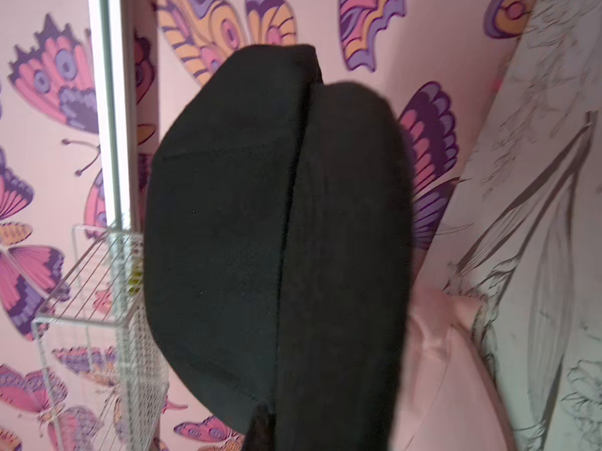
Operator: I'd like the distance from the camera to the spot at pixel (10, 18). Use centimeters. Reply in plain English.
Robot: 35.3 cm or so.
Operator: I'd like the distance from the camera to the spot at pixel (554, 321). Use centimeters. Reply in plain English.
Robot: 25.4 cm or so.
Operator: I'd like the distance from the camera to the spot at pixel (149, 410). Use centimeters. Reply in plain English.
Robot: 60.1 cm or so.
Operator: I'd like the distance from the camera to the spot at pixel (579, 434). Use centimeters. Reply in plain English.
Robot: 22.4 cm or so.
